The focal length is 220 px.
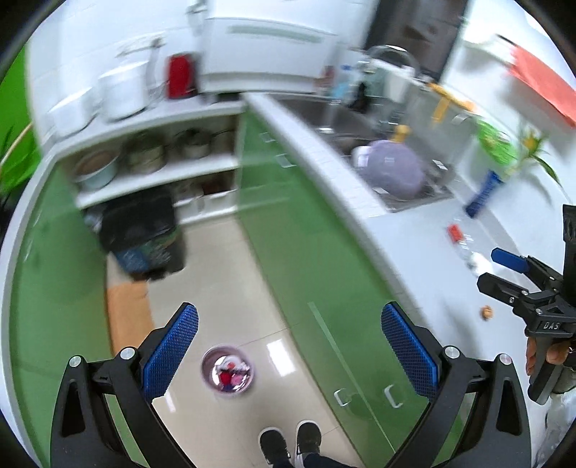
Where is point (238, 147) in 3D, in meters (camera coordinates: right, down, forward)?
(-0.260, -0.487, 1.020)

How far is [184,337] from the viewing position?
9.0 cm

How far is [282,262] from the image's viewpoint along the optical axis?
0.87 metres

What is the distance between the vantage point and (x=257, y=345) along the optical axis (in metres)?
0.99

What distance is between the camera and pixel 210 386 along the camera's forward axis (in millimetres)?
708

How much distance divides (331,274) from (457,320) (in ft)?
1.08

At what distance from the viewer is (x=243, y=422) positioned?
0.74 metres

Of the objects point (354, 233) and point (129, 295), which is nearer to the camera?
point (354, 233)

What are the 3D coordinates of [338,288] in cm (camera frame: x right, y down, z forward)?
(12.3, 11.2, 54.5)

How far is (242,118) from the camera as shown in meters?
0.87

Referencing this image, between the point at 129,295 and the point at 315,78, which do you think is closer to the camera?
the point at 315,78

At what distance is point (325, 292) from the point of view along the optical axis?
24.08 inches

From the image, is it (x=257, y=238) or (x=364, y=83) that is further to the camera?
(x=257, y=238)

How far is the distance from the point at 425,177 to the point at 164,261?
1202 millimetres

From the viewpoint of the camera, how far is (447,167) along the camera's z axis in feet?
1.79

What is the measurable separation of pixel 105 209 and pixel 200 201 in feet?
1.84

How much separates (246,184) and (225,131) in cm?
40.8

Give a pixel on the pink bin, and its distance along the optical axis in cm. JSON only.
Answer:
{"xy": [227, 374], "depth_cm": 83.7}
